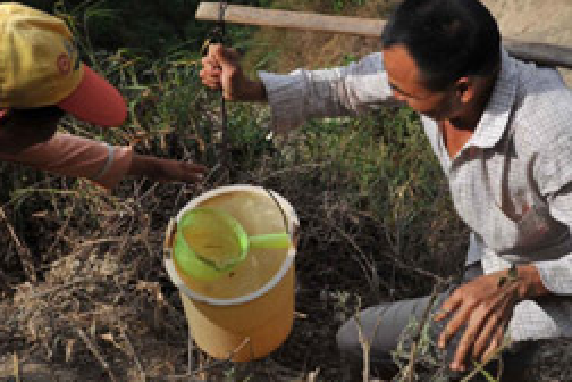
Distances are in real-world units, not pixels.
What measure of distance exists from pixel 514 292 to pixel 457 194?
437mm

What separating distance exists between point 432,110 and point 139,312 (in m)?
1.05

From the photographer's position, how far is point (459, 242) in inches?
121

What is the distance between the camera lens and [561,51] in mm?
2323

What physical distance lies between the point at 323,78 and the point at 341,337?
2.30ft

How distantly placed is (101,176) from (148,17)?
46.9 ft

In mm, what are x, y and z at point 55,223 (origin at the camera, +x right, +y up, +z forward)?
(-727, -102, 2822)

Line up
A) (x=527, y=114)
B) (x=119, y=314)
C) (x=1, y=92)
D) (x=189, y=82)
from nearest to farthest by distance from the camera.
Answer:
(x=1, y=92), (x=527, y=114), (x=119, y=314), (x=189, y=82)

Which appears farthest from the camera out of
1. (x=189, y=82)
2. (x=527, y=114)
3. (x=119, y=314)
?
(x=189, y=82)

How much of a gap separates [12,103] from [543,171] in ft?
3.78

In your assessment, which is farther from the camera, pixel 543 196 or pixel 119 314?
pixel 119 314

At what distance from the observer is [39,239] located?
2.84 meters

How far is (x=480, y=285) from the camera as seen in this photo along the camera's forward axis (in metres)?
1.82

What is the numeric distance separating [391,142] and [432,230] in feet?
4.09

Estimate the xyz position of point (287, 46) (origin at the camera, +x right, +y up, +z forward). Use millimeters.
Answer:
(14, 1701, 10383)

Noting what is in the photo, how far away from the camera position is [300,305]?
285cm

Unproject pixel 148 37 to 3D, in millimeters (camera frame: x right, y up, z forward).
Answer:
(-2184, 2441, 14035)

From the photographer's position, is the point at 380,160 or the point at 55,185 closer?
the point at 55,185

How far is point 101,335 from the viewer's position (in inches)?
94.6

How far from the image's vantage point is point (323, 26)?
2.48 meters

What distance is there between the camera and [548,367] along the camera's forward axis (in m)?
2.75

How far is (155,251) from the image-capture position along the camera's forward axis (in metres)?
2.67

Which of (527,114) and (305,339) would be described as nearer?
(527,114)
